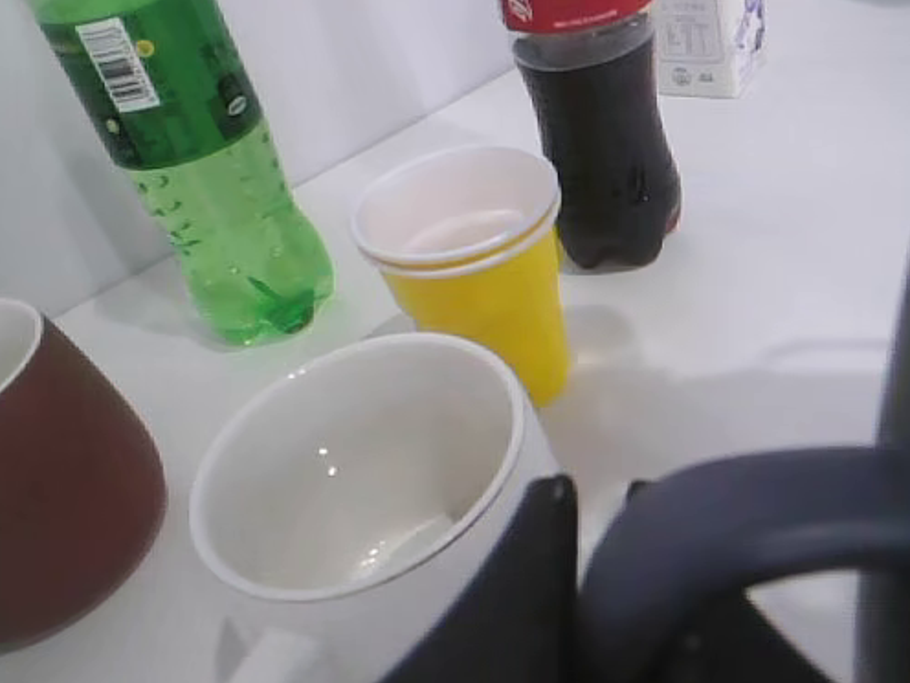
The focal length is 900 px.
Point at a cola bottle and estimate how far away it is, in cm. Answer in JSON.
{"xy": [589, 79], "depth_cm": 35.9}
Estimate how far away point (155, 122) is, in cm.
34.2
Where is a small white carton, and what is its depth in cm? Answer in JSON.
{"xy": [703, 21], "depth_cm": 50.8}
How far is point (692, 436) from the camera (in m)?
0.32
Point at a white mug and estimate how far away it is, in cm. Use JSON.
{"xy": [349, 472], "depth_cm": 25.9}
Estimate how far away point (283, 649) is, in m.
0.19
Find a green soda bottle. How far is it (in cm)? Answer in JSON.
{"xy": [177, 114], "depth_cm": 34.3}
